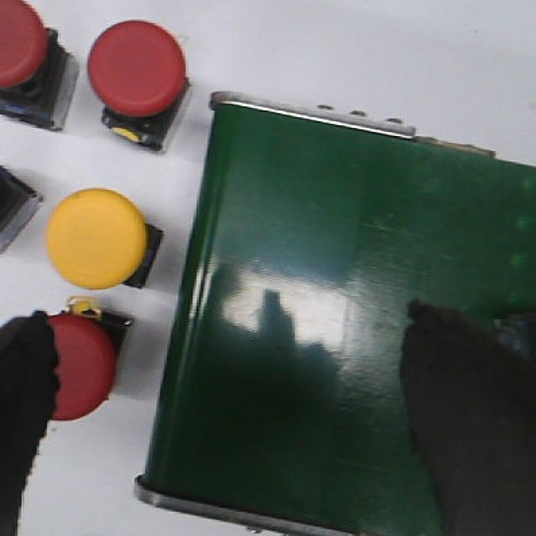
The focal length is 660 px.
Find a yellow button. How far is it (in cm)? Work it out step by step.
Pixel: (96, 232)
Opposite edges: (46, 239), (146, 239)
Size in pixels = 146 − 46 = 100 px
Actual size ≈ 3.7 cm
Distance = focal length × actual size ÷ size in pixels = 660 × 3.7 ÷ 100 = 24.4 cm
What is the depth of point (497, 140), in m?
0.334
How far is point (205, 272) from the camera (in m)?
0.254
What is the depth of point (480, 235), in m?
0.259
